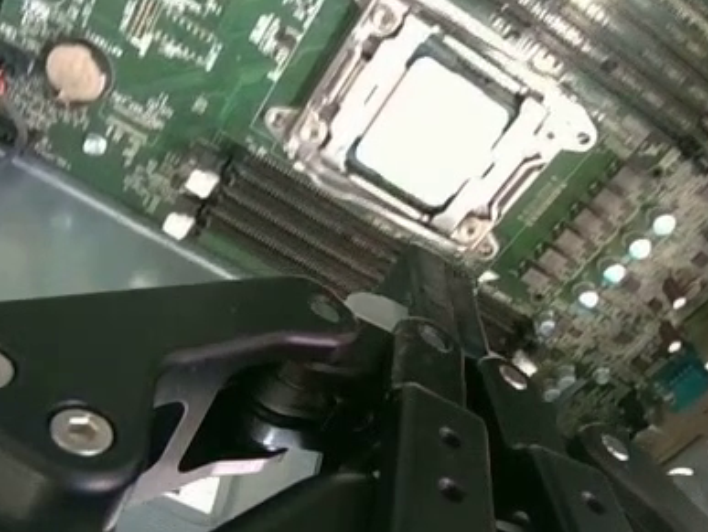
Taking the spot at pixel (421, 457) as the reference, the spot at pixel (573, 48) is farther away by one hundred sixty-one millimetres.
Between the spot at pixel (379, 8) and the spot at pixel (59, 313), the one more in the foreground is the spot at pixel (59, 313).
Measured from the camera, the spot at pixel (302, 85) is two hundred sixty-two millimetres away.
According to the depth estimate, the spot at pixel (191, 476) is one hundred four millimetres from the camera.
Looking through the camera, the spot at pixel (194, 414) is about ninety-eight millimetres away.
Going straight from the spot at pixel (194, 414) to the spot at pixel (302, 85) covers one hundred eighty-four millimetres.
